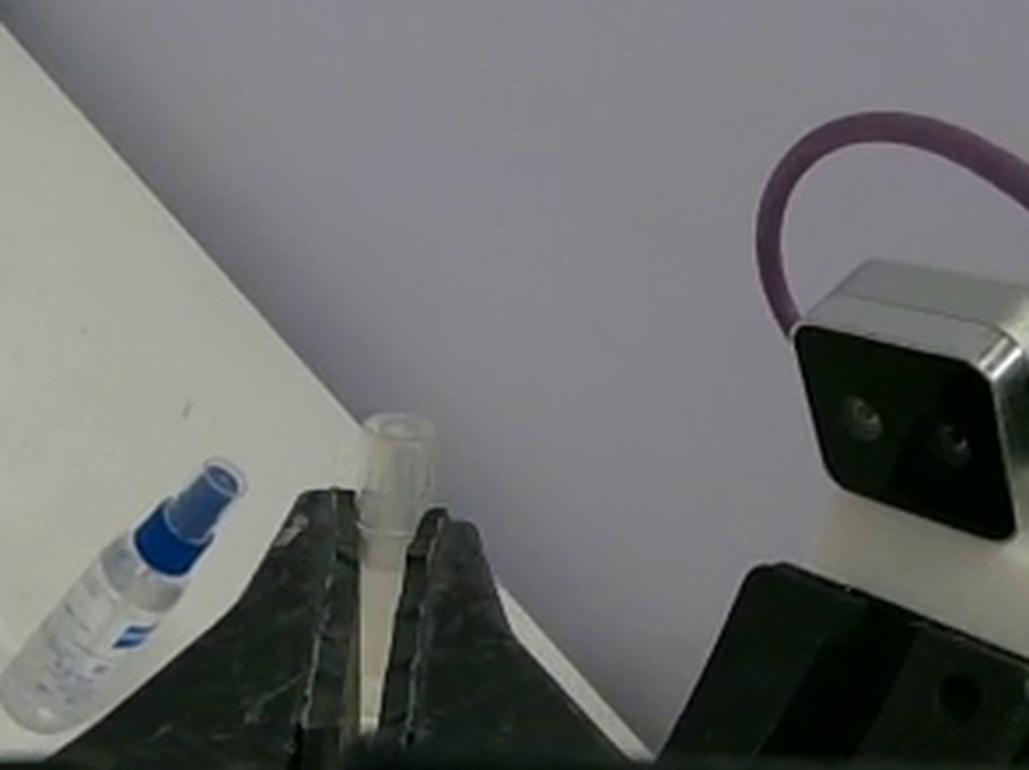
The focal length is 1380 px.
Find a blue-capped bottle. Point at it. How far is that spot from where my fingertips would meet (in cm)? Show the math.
Where the fingertips would meet: at (391, 544), depth ≈ 14.9 cm
Blue-capped bottle: at (127, 603), depth ≈ 46.7 cm
Ahead = object depth − fingertip depth = 46.7 − 14.9 = 31.8 cm
Right of the fingertips ≈ -10.3 cm
Down from the fingertips ≈ 5.6 cm
Total distance = √(ahead² + right² + down²) = √(31.8² + (-10.3)² + 5.6²) = 33.9 cm
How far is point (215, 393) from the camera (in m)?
0.732
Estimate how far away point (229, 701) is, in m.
0.091
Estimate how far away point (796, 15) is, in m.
0.703
